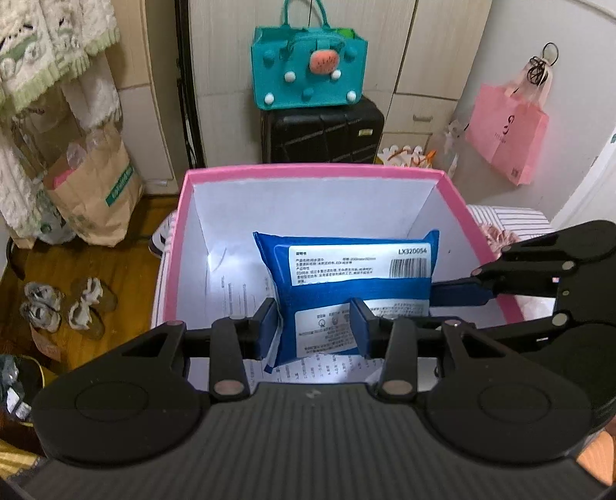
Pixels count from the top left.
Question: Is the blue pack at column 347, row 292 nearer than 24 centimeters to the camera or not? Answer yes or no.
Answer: yes

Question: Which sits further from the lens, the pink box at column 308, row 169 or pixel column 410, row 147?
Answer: pixel column 410, row 147

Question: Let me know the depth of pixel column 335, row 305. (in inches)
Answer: about 6.3 inches

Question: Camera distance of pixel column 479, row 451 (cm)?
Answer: about 3.6 centimeters

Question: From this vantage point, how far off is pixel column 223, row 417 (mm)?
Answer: about 48 millimeters

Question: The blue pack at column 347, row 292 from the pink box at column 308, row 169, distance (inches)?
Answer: about 3.7 inches

